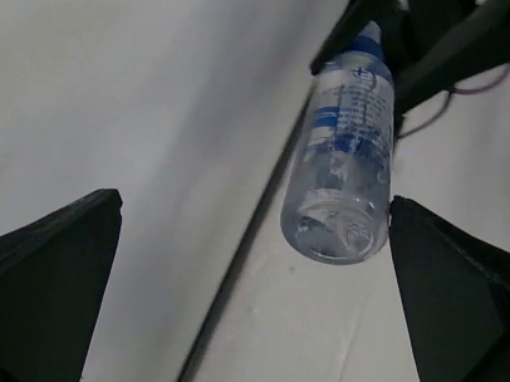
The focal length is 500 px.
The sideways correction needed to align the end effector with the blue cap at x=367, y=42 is 4.6 centimetres to the right.
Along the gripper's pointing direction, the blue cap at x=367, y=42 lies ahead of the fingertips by 8.7 centimetres.
